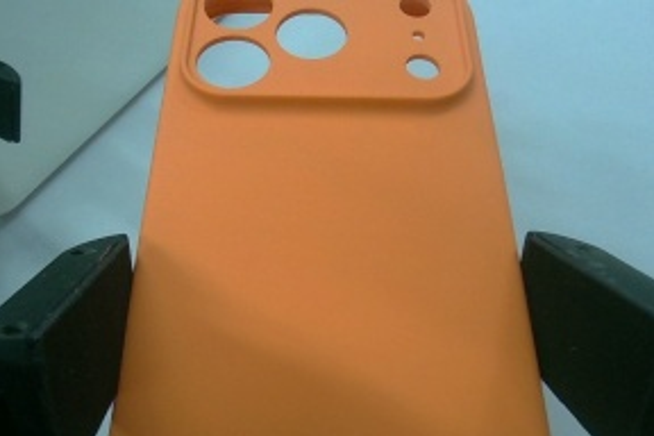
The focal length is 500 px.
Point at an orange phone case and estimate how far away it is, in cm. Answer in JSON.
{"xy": [328, 416], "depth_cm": 8.0}
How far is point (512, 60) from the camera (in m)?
0.22
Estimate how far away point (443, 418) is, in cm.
7.8
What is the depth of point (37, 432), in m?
0.06
